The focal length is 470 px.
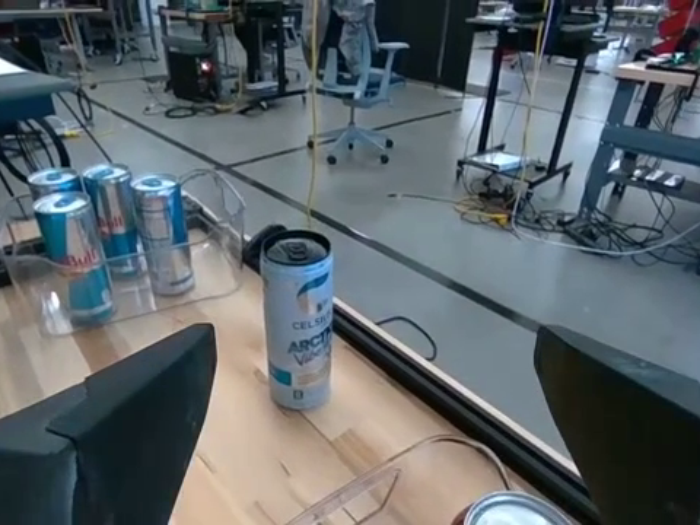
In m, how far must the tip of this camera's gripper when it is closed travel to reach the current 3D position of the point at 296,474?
0.306

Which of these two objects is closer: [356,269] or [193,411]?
[193,411]

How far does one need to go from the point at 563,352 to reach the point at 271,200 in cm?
298.8

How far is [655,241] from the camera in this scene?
2.654 meters

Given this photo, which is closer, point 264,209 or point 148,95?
point 264,209

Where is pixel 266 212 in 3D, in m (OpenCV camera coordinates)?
(-0.509, -0.303, 2.852)

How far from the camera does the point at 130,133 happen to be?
4097 mm

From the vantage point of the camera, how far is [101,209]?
1.718 feet

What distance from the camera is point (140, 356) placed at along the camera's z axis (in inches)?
3.30

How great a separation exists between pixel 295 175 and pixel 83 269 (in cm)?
295.1

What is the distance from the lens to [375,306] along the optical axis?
207.6cm

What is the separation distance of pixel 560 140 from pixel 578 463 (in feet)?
11.095

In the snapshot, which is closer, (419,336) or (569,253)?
(419,336)

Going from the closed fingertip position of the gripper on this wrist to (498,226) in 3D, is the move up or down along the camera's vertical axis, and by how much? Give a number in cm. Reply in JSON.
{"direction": "up", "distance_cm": 22.5}

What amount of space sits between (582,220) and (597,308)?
0.868m

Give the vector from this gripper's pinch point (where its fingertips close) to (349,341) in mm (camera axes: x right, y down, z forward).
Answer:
(-7, 66, 402)

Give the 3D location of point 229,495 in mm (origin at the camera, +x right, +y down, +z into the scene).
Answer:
(-92, 176, 354)

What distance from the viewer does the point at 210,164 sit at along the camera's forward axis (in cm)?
353.4

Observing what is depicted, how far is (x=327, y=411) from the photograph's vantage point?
0.429 metres

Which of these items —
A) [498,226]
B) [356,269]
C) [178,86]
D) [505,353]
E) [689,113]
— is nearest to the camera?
[505,353]

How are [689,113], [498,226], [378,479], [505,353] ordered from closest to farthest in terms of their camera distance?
[378,479] < [505,353] < [498,226] < [689,113]

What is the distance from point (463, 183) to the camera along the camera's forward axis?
3344mm

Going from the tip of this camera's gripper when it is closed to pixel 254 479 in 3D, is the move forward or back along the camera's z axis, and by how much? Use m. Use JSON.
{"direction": "forward", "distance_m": 0.258}

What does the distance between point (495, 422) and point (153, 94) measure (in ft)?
18.854

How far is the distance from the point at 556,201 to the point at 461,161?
0.673 meters

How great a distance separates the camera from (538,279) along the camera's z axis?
7.549ft

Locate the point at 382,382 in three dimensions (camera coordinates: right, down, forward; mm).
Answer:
(31, 117, 464)
